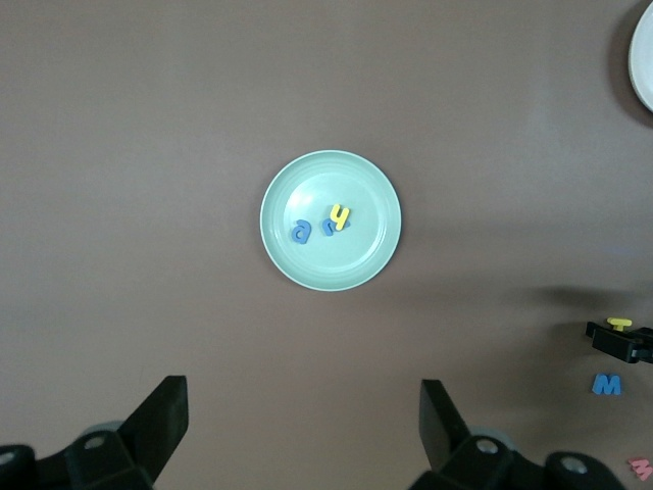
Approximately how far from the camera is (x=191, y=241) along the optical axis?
23.22 inches

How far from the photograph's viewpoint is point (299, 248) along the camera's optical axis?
1.911ft

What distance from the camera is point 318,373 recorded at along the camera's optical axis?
0.613 meters

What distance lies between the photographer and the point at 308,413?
622 millimetres

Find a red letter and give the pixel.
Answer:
[640,468]

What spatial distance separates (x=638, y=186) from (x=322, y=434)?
60.6 cm

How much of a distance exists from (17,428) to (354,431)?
0.537 meters

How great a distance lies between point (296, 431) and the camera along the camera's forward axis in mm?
625

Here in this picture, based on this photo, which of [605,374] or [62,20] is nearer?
[62,20]

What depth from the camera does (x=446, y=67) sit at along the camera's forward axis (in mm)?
558

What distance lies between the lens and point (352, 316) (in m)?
0.602

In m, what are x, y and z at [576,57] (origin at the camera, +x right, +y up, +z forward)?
(0.351, 0.272, 0.555)

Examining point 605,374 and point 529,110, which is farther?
point 605,374

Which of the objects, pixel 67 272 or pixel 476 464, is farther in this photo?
pixel 67 272

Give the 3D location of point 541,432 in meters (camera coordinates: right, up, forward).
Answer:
(0.336, -0.290, 0.623)

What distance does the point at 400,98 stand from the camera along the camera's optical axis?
563 mm

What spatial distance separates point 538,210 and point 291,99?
15.58 inches

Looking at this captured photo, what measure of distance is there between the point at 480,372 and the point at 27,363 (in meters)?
0.708
